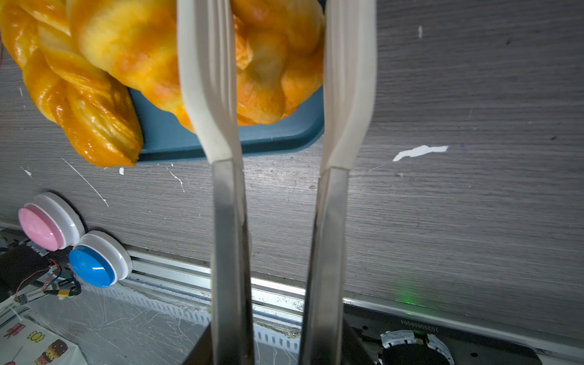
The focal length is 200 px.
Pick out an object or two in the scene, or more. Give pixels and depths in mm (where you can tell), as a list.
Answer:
- knotted roll (271, 63)
- braided loaf (79, 94): 161 mm

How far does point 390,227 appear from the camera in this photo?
18.0 cm

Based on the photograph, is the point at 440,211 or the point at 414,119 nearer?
the point at 414,119

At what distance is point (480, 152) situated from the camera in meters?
0.14

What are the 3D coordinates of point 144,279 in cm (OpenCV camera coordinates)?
(-21.8, 14.5, 33.4)

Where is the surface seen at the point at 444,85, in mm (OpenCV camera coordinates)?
(106, -59, 131)

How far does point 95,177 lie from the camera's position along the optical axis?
10.33 inches

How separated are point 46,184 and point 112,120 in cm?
24.3

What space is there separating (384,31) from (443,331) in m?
0.26

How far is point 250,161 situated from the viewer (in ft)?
0.63

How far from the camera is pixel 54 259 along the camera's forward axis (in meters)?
0.36

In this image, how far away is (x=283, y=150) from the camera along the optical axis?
0.16 metres

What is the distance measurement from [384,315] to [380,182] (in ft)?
0.48

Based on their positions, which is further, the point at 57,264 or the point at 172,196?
the point at 57,264

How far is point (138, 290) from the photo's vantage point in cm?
34.5

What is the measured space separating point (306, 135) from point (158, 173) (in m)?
0.17

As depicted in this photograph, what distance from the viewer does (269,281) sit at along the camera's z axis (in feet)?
0.83

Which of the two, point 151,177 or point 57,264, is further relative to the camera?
point 57,264
